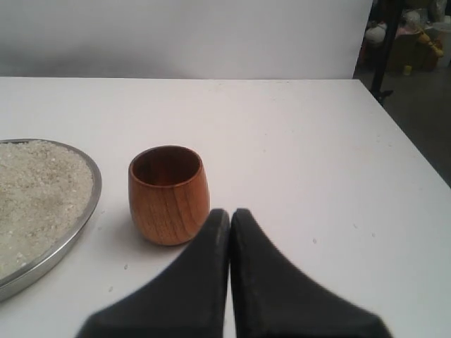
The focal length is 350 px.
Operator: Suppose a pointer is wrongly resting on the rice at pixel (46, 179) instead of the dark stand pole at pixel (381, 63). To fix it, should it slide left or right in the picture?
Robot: right
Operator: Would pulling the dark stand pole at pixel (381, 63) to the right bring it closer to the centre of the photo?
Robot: no
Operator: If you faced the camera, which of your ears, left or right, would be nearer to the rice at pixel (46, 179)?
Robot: right
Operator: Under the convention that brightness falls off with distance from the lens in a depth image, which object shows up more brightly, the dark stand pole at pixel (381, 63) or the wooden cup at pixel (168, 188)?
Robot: the wooden cup
